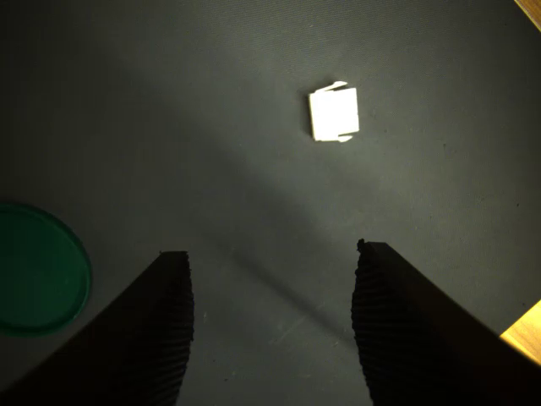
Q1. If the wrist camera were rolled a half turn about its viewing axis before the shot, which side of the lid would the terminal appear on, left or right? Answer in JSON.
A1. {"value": "left"}

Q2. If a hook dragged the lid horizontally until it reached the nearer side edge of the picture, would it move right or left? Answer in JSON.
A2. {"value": "left"}

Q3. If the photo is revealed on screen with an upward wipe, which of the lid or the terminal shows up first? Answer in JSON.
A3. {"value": "the lid"}

